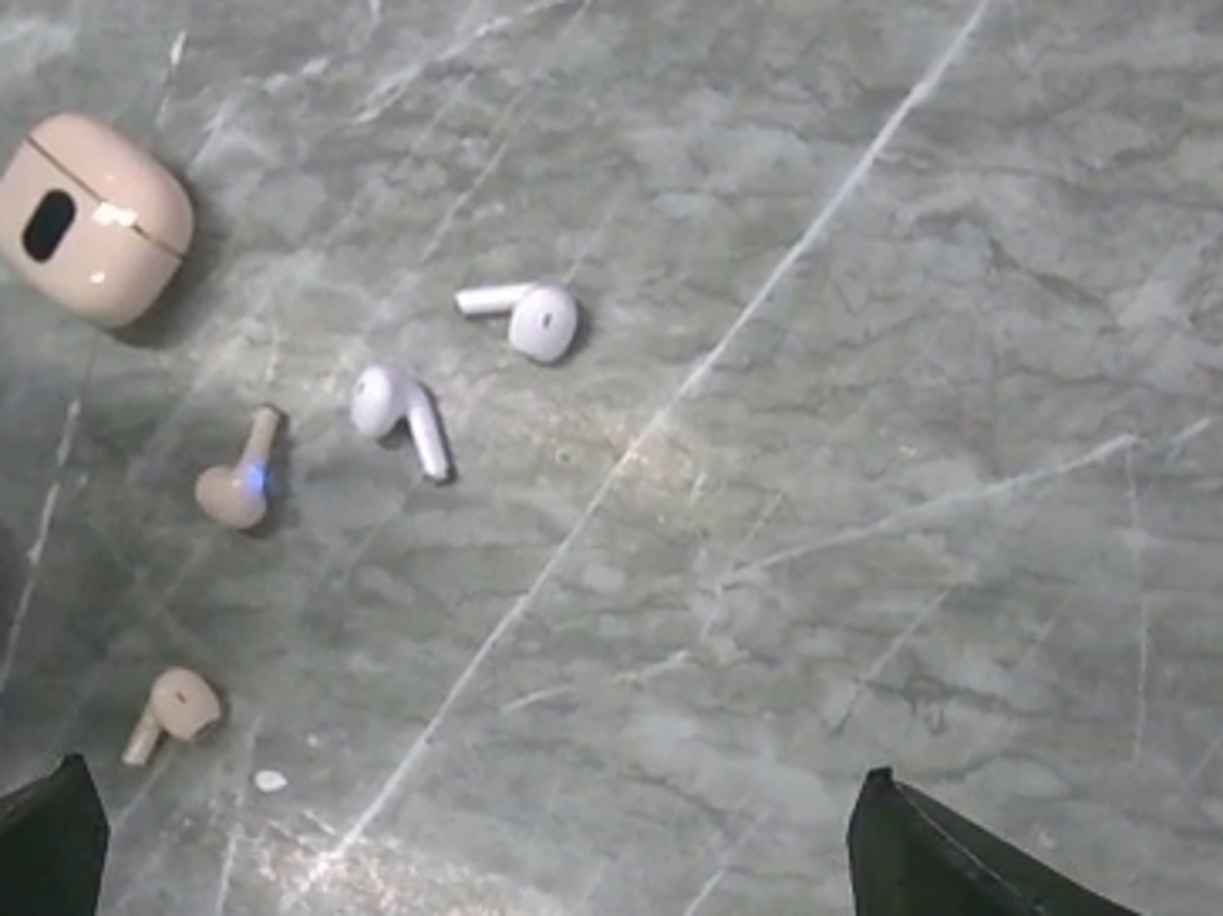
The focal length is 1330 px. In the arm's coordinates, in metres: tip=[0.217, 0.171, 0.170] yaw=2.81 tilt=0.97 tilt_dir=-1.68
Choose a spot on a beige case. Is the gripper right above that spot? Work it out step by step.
Beige case: at (96, 213)
Spot straight below the gripper: (718, 763)
Gap right in the picture ≈ -0.148 m
Gap up in the picture ≈ 0.135 m
Picture right, in the arm's axes = (cos(yaw), sin(yaw)) = (cos(2.81), sin(2.81)) = (-0.946, 0.326)
Picture up, in the arm's axes = (-sin(yaw), cos(yaw)) = (-0.326, -0.946)
Move = gap right × picture right + gap up × picture up = -0.148 × (-0.946, 0.326) + 0.135 × (-0.326, -0.946) = (0.096, -0.176) m
New position = tip + move = (0.217, 0.171) + (0.096, -0.176) = (0.313, -0.005) m
Distance to move = √(0.096² + (-0.176)²) = 0.200 m
Lined up (within 0.02 m)? 0.200 ≥ 0.02, so no
